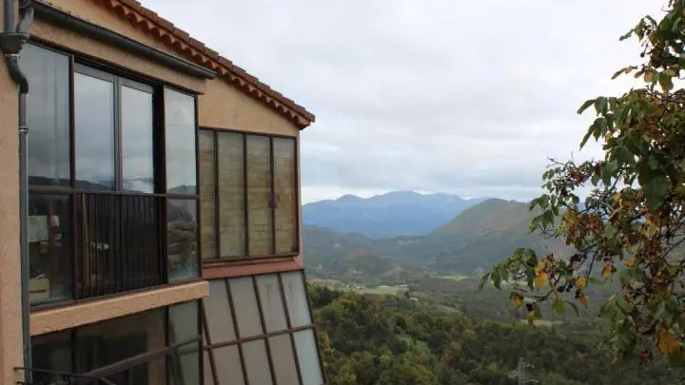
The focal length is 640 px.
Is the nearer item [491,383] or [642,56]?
[642,56]

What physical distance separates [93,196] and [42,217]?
769mm

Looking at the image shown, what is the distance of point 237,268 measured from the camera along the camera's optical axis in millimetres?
12594

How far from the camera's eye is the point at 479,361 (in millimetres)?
67750

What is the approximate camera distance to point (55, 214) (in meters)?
6.53

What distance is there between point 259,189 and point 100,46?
6.45 metres

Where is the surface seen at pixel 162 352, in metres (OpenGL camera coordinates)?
(-2.27, -2.01, -8.07)

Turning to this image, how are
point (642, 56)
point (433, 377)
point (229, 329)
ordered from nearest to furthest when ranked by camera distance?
point (642, 56) < point (229, 329) < point (433, 377)

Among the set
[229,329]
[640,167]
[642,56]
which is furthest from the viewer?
[229,329]

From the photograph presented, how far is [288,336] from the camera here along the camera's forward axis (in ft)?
43.5

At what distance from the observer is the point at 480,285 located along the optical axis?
4992 millimetres

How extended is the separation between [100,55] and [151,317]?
3.22 m

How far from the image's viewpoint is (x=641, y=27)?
229 inches

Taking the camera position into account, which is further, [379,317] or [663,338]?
[379,317]

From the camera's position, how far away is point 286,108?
1347cm

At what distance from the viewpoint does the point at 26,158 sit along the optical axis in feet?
19.5

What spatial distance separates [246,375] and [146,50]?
690cm

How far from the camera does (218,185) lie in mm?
12508

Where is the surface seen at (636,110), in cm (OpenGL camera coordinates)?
(188, 52, -409)

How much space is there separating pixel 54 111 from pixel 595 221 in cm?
538

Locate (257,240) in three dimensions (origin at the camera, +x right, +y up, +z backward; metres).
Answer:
(-1.75, -1.00, -13.16)

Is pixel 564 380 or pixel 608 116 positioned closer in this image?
pixel 608 116

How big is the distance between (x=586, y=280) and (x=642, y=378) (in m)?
58.1
